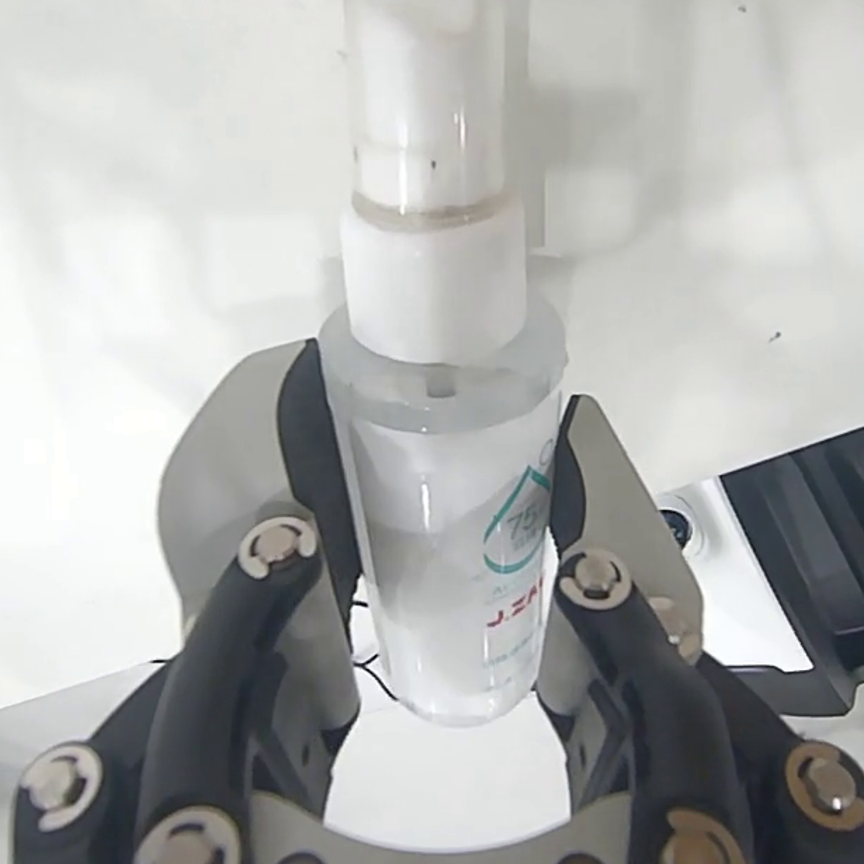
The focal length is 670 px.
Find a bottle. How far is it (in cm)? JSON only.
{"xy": [446, 363], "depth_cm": 9.9}
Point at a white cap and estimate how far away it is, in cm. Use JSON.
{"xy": [433, 229], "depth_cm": 8.7}
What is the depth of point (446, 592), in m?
0.124
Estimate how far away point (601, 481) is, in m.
0.112
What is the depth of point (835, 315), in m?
0.130
